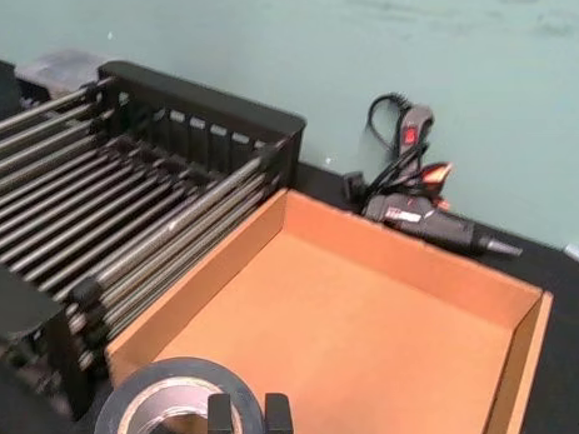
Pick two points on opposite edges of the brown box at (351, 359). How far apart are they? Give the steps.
Actual span: about 20.2 cm
Endpoints: (174, 286), (519, 430)
Span in the image = sqrt((519 - 174)^2 + (430 - 286)^2) = 374 px
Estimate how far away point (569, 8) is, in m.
0.321
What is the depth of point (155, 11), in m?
0.521
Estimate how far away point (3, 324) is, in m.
0.222
